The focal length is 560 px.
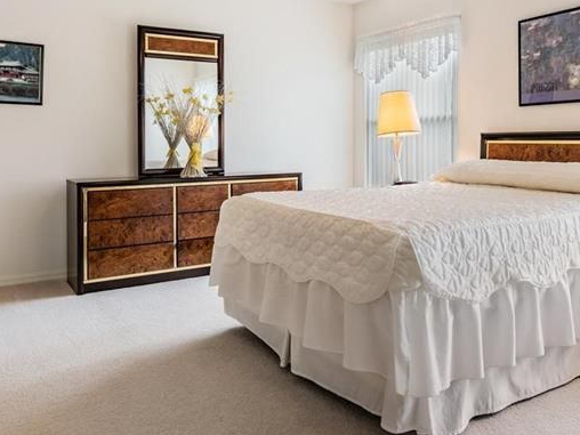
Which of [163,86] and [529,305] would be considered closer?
[529,305]

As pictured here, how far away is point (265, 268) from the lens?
9.19 feet

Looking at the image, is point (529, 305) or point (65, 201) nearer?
point (529, 305)

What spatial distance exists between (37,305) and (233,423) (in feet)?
7.55

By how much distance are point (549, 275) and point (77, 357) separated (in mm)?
2335

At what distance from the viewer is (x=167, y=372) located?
285cm

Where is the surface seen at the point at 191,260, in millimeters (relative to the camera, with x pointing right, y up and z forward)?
(-748, -320, 4722)

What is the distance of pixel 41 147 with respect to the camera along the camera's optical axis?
472 cm

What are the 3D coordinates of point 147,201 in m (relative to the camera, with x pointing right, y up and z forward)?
(-1.04, 0.14, 4.49)

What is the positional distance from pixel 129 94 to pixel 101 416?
311cm

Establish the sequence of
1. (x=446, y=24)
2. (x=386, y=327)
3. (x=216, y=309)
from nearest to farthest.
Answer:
(x=386, y=327), (x=216, y=309), (x=446, y=24)

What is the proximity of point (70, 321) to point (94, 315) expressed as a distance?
146 mm

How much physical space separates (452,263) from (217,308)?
217cm

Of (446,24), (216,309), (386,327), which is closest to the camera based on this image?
(386,327)

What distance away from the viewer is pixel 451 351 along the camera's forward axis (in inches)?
79.4

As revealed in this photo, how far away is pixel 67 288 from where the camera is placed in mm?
4562

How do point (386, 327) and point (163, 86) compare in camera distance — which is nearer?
point (386, 327)

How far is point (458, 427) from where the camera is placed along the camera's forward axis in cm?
209

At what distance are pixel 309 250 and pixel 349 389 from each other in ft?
1.89

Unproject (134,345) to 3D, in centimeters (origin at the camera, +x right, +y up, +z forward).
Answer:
(-80, -66, 327)

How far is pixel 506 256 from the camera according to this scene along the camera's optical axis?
2.12 metres

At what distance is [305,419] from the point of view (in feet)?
7.59

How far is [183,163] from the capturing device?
16.4 ft
